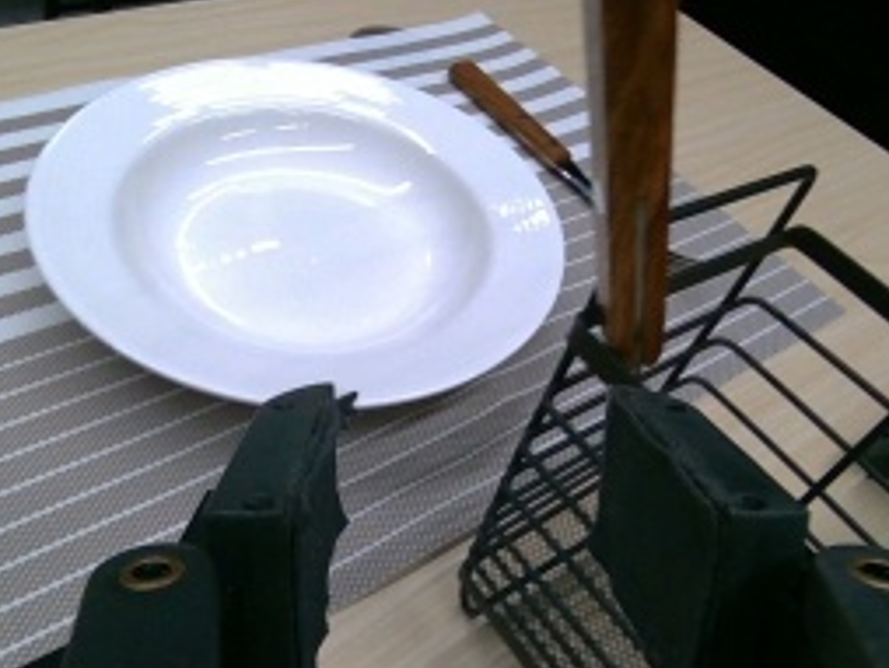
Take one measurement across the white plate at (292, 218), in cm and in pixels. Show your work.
Actual size ≈ 20.5 cm
Edges: (25, 217), (563, 247)
Size in pixels = √((563 − 25)² + (247 − 217)²) = 539 px
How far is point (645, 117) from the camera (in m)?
0.10
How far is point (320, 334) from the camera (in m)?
0.30
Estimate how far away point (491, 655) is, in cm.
24.0
